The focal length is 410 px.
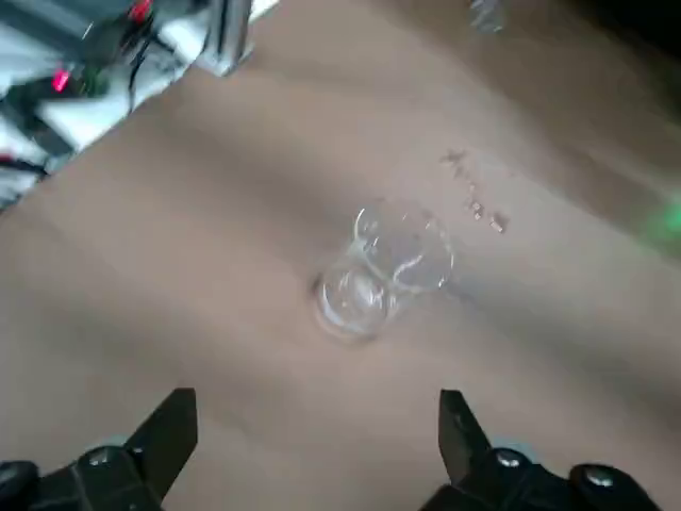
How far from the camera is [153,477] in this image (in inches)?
4.28

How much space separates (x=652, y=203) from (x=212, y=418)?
86.7 centimetres

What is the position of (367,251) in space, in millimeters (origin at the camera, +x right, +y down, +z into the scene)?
(30, -11, 485)

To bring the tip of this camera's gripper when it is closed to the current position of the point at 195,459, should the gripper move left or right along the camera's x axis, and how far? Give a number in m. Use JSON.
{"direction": "left", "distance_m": 0.107}

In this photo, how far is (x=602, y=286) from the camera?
0.605m

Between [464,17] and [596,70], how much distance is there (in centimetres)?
38.9

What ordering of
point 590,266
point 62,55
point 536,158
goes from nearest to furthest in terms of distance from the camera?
point 62,55
point 590,266
point 536,158

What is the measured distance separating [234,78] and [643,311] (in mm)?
676

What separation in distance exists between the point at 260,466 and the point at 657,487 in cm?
44.4

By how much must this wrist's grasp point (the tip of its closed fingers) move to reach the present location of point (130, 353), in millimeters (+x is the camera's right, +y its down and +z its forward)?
(-169, 27, 187)

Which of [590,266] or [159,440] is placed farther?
[590,266]

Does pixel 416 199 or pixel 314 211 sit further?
pixel 416 199

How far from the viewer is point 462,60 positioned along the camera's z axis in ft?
2.651

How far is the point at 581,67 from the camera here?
1.002 meters

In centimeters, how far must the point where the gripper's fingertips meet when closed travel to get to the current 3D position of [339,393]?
24.4

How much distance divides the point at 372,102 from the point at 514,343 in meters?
0.403

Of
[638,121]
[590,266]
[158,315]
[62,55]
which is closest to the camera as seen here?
[158,315]

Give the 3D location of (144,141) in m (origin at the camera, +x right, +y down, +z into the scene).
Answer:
(-0.219, -0.133, 0.453)

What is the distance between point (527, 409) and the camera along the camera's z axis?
1.481 ft

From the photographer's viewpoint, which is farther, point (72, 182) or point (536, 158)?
point (536, 158)

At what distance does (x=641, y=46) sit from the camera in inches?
49.12

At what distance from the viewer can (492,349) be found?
18.76 inches

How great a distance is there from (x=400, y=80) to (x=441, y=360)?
1.578 ft

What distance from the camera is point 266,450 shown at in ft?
1.122

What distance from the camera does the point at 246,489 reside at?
323mm

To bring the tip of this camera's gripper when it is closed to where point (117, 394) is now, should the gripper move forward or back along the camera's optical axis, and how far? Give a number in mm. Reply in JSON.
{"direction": "forward", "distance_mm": 169}

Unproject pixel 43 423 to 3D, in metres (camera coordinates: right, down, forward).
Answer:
(-0.219, 0.118, 0.299)
